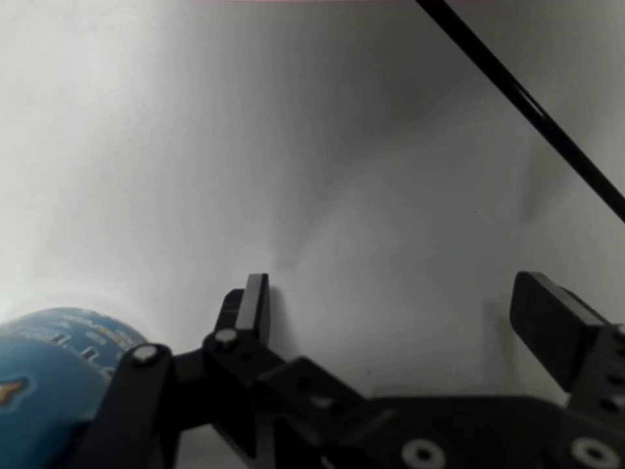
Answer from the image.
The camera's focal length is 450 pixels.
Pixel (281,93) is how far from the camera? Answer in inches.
6.7 inches

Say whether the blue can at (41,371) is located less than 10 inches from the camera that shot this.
Yes

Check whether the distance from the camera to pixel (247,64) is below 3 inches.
No

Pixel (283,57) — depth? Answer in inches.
6.7 inches

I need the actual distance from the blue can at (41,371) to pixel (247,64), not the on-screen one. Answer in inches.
4.8 inches

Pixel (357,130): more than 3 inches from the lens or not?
Yes

